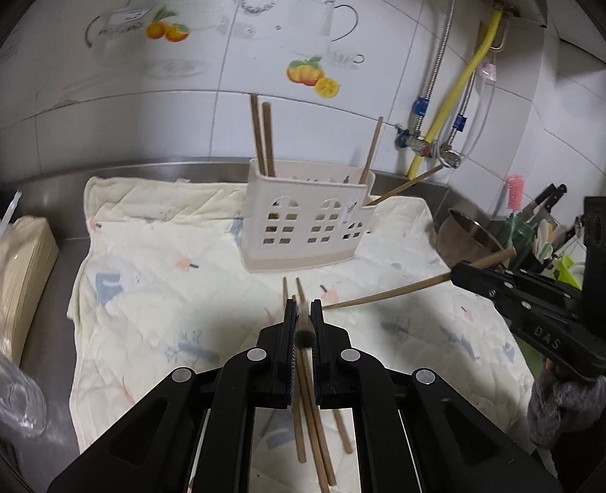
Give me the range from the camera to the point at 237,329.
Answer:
25.7 cm
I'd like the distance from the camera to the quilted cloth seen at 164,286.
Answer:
26.9 cm
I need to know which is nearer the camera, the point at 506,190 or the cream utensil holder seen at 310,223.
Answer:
The cream utensil holder seen at 310,223
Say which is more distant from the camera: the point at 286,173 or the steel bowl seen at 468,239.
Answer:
The steel bowl seen at 468,239
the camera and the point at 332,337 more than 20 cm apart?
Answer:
No
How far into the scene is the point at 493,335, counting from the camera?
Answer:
32.5 cm
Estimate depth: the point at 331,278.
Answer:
35.9 cm
